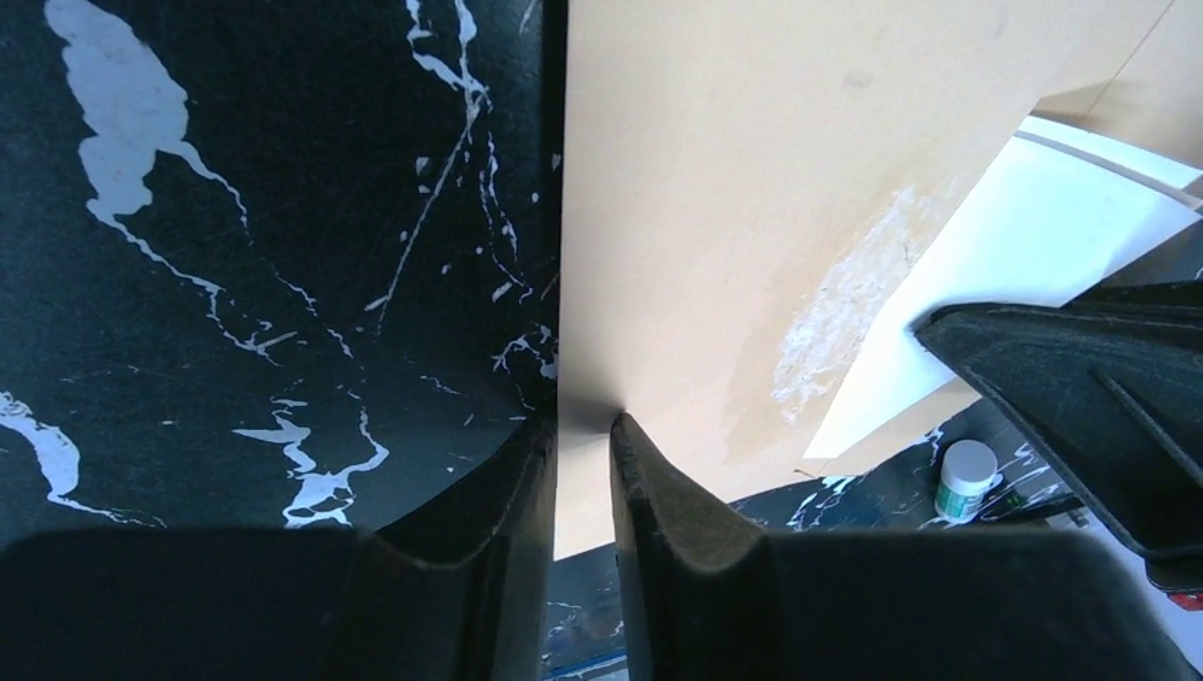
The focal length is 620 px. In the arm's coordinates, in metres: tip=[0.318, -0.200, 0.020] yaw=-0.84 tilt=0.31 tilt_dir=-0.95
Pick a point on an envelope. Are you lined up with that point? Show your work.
Envelope: pixel (708, 213)
Going straight down, the gripper lands at: (579, 416)
Offset right in the image ≈ 0.024 m
Offset up in the image ≈ 0.058 m
Image right, in the arm's axes = (cos(yaw), sin(yaw)) = (cos(-0.84), sin(-0.84)) = (0.667, -0.745)
Image up, in the arm's axes = (-sin(yaw), cos(yaw)) = (0.745, 0.667)
Move = offset right * image right + offset up * image up = 0.024 * (0.667, -0.745) + 0.058 * (0.745, 0.667) = (0.059, 0.021) m
Goal = tip + move = (0.318, -0.200) + (0.059, 0.021) = (0.377, -0.179) m
Distance to move = sqrt(0.059^2 + 0.021^2) = 0.063 m
Lined up (within 0.02 m)? 0.063 >= 0.02, so no
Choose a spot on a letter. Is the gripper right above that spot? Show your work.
Letter: pixel (1023, 261)
Going straight down, the gripper lands at: (579, 416)
Offset right in the image ≈ 0.111 m
Offset up in the image ≈ 0.025 m
Image right, in the arm's axes = (cos(yaw), sin(yaw)) = (cos(-0.84), sin(-0.84)) = (0.667, -0.745)
Image up, in the arm's axes = (-sin(yaw), cos(yaw)) = (0.745, 0.667)
Move = offset right * image right + offset up * image up = 0.111 * (0.667, -0.745) + 0.025 * (0.745, 0.667) = (0.093, -0.066) m
Goal = tip + move = (0.318, -0.200) + (0.093, -0.066) = (0.411, -0.266) m
Distance to move = sqrt(0.093^2 + (-0.066)^2) = 0.114 m
Lined up (within 0.02 m)? 0.114 >= 0.02, so no
